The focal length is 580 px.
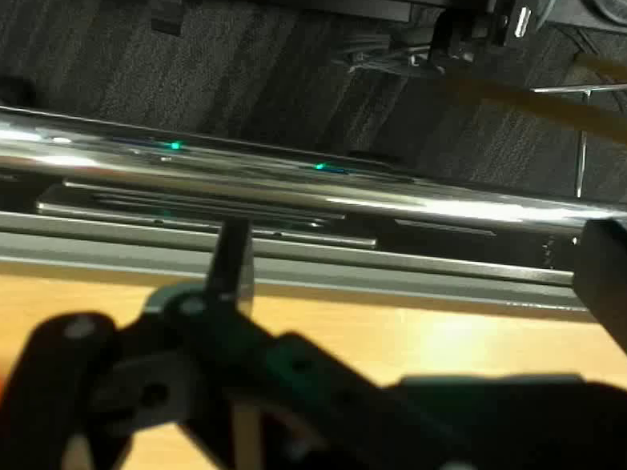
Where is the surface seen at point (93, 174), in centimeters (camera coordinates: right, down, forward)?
(-11.2, -3.1, 29.8)

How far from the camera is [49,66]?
3.328 feet

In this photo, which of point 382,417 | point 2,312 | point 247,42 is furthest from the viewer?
point 247,42

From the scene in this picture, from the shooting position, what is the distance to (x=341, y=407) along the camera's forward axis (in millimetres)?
82

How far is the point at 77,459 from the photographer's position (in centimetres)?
8.6

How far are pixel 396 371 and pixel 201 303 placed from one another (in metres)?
0.221

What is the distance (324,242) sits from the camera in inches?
12.38

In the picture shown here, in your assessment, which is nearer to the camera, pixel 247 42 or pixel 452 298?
pixel 452 298

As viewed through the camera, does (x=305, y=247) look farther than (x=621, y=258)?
Yes

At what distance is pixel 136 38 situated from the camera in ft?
3.368

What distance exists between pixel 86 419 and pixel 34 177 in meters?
0.252

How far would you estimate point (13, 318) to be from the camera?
0.885 feet

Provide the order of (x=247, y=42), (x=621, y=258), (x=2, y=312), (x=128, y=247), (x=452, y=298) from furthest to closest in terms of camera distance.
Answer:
(x=247, y=42)
(x=452, y=298)
(x=128, y=247)
(x=2, y=312)
(x=621, y=258)

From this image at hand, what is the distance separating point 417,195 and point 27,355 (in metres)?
0.245

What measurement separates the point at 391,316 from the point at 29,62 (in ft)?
3.088

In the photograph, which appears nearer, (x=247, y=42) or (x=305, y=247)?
(x=305, y=247)

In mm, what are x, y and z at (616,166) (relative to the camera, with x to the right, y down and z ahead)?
(687, -154, 1310)

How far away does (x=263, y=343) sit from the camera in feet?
0.324

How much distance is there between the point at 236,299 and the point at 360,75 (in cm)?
105.8

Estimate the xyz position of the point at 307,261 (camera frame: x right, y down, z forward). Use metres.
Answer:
(-0.003, 0.014, 0.310)

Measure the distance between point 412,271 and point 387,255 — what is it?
2.1 centimetres

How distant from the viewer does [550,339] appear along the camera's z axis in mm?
331

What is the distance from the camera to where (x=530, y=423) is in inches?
3.49
